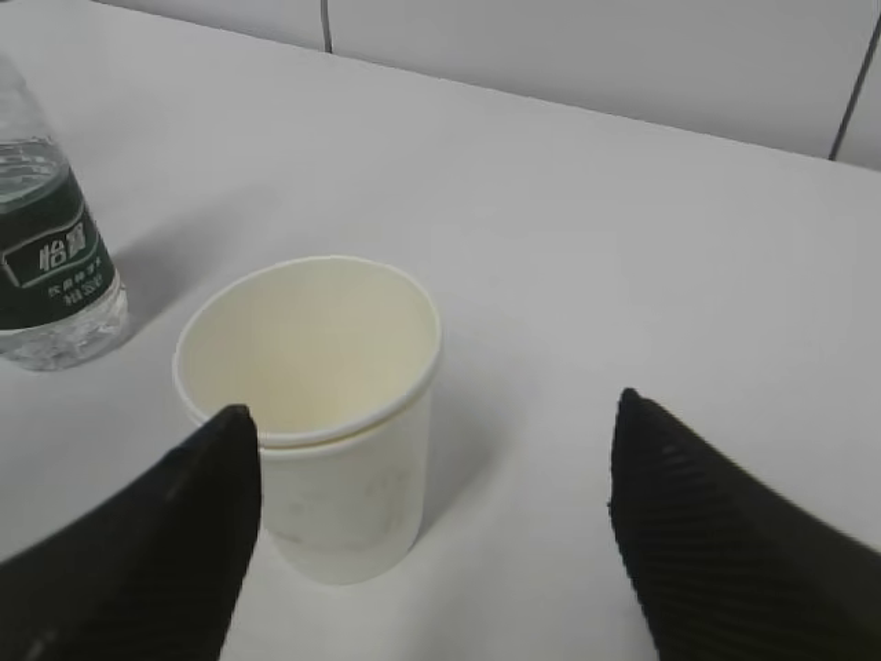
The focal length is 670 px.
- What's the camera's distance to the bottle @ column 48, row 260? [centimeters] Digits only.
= 26.9
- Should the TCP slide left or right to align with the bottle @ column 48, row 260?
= left
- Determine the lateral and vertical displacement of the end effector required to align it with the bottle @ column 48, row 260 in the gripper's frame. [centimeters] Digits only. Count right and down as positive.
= [-15.0, 2.2]
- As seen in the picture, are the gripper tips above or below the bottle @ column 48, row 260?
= below
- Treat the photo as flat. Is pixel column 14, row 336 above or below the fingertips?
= above
